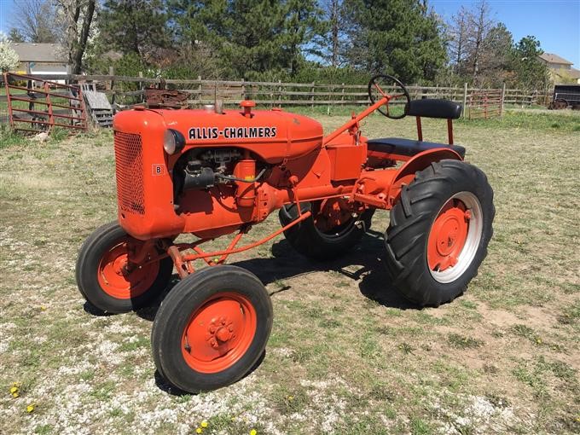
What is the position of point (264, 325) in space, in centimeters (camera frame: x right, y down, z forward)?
(-15, 65, 289)

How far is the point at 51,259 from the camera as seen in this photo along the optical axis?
15.0 ft

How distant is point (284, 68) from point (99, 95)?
1648 centimetres

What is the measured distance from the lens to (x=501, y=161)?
9.88 m

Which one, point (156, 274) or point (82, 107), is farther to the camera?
point (82, 107)

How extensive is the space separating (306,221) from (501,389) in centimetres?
219

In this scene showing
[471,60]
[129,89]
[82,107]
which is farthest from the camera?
[471,60]

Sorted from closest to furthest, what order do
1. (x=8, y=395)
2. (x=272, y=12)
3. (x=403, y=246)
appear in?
(x=8, y=395) → (x=403, y=246) → (x=272, y=12)

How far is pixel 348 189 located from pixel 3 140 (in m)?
9.69

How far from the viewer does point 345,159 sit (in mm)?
3926

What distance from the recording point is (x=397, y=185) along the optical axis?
4027 mm

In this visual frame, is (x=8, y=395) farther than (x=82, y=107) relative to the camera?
No

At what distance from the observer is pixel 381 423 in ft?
8.33

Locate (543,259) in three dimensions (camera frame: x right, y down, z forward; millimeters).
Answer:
(2508, 417, 4754)

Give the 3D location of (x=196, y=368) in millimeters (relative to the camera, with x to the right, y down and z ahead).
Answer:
(-532, 858, 2742)

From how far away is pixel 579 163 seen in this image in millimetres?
9711

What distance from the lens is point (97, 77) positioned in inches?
528

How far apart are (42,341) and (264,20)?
26156 millimetres

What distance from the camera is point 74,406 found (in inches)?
104

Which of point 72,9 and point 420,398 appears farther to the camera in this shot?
point 72,9

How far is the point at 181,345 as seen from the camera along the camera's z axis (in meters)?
2.62

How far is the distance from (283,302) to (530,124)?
1722 cm

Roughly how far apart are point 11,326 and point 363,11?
34.8 m
